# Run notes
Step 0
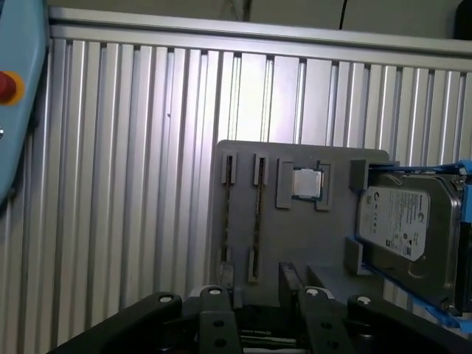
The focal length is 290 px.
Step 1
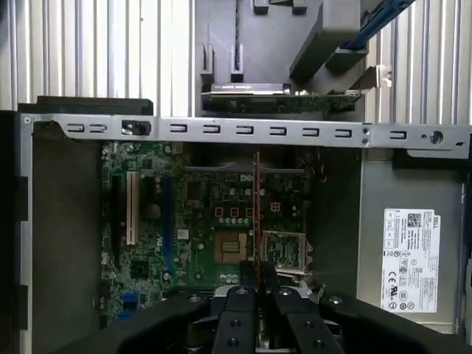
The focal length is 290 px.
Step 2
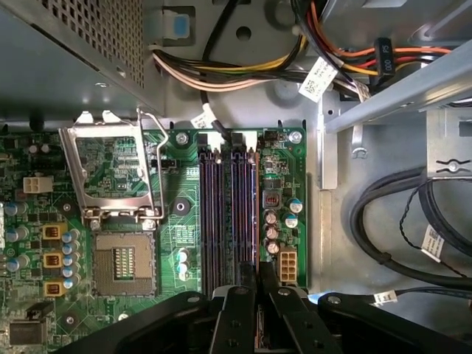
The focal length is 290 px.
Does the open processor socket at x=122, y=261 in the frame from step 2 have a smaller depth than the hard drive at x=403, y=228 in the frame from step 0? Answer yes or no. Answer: Yes
